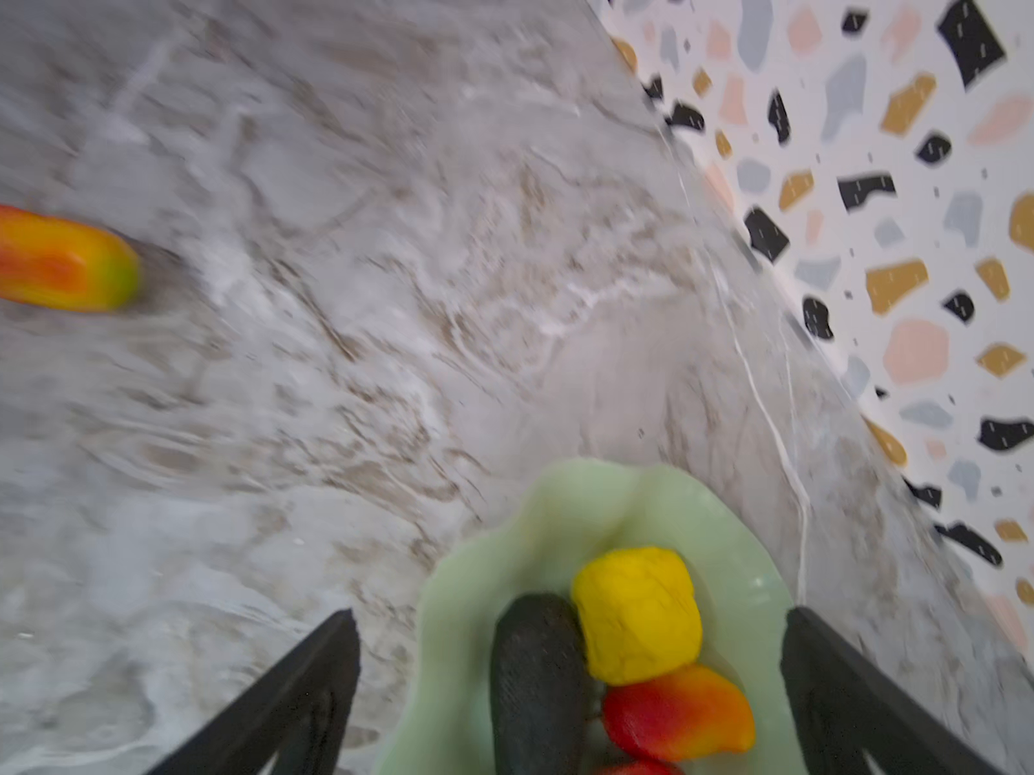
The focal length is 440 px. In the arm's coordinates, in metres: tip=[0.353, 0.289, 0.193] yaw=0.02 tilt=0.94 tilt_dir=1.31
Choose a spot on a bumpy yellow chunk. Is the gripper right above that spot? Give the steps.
Bumpy yellow chunk: pixel (631, 590)
Spot straight below the gripper: (470, 609)
Offset right in the picture ≈ 0.081 m
Offset up in the picture ≈ 0.007 m
Picture right, in the arm's axes = (cos(yaw), sin(yaw)) = (cos(0.02), sin(0.02)) = (1.000, 0.020)
Picture up, in the arm's axes = (-sin(yaw), cos(yaw)) = (-0.020, 1.000)
Move = offset right × picture right + offset up × picture up = 0.081 × (1.000, 0.020) + 0.007 × (-0.020, 1.000) = (0.081, 0.009) m
New position = tip + move = (0.353, 0.289) + (0.081, 0.009) = (0.434, 0.298) m
Length of the move = √(0.081² + 0.009²) = 0.081 m
Lined up (within 0.02 m)? 0.081 ≥ 0.02, so no
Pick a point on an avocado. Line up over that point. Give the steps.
Avocado: pixel (541, 684)
Spot straight below the gripper: (470, 609)
Offset right in the picture ≈ 0.036 m
Offset up in the picture ≈ -0.031 m
Picture right, in the arm's axes = (cos(yaw), sin(yaw)) = (cos(0.02), sin(0.02)) = (1.000, 0.020)
Picture up, in the arm's axes = (-sin(yaw), cos(yaw)) = (-0.020, 1.000)
Move = offset right × picture right + offset up × picture up = 0.036 × (1.000, 0.020) + (-0.031) × (-0.020, 1.000) = (0.037, -0.030) m
New position = tip + move = (0.353, 0.289) + (0.037, -0.030) = (0.390, 0.259) m
Length of the move = √(0.037² + (-0.030)²) = 0.048 m
Lined up before the move (within 0.02 m)? 0.048 ≥ 0.02, so no
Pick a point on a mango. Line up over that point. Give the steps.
Mango: pixel (679, 717)
Spot straight below the gripper: (470, 609)
Offset right in the picture ≈ 0.112 m
Offset up in the picture ≈ -0.049 m
Picture right, in the arm's axes = (cos(yaw), sin(yaw)) = (cos(0.02), sin(0.02)) = (1.000, 0.020)
Picture up, in the arm's axes = (-sin(yaw), cos(yaw)) = (-0.020, 1.000)
Move = offset right × picture right + offset up × picture up = 0.112 × (1.000, 0.020) + (-0.049) × (-0.020, 1.000) = (0.113, -0.047) m
New position = tip + move = (0.353, 0.289) + (0.113, -0.047) = (0.466, 0.242) m
Length of the move = √(0.113² + (-0.047)²) = 0.122 m
Lined up before the move (within 0.02 m)? 0.122 ≥ 0.02, so no
